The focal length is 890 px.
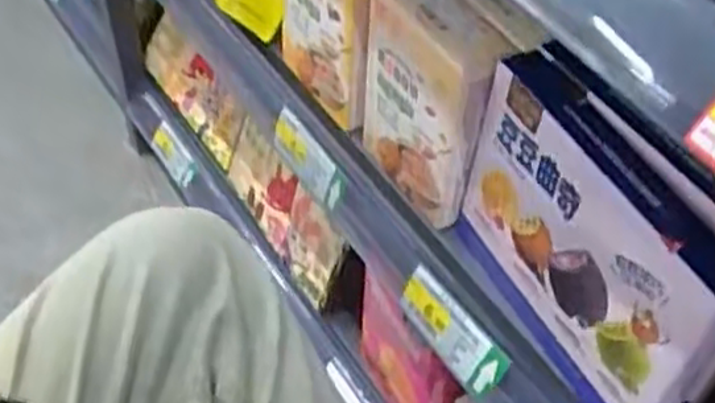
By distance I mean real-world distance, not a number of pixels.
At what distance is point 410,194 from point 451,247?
0.171ft

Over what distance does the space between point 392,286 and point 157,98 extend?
23.42 inches

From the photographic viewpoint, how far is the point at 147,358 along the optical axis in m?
0.531

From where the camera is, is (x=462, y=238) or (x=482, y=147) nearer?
(x=482, y=147)

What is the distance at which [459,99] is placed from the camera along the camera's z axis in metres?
0.535

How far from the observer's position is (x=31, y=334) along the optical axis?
0.520 m

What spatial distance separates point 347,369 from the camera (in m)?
0.846

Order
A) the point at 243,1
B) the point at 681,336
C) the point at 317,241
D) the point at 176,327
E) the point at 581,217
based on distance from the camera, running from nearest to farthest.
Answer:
the point at 681,336, the point at 581,217, the point at 176,327, the point at 243,1, the point at 317,241

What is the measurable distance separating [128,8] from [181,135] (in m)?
0.184

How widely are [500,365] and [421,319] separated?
7.3 centimetres

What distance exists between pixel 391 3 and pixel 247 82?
240 millimetres

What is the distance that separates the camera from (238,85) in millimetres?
798

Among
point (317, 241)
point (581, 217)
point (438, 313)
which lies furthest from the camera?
point (317, 241)

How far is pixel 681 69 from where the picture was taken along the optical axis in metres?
0.421

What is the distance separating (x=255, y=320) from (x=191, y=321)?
45 millimetres

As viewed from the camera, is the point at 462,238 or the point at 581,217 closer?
the point at 581,217

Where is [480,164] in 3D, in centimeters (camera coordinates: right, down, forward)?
(7.7, -2.3, 55.3)

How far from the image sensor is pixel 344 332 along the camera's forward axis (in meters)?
0.868

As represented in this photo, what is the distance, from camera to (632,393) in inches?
18.80

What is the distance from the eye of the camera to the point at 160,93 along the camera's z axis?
1.140 m

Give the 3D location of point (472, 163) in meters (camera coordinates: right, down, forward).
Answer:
(0.072, -0.024, 0.558)

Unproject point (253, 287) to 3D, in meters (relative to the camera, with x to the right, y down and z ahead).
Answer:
(-0.066, 0.055, 0.569)

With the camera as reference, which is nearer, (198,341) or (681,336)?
(681,336)
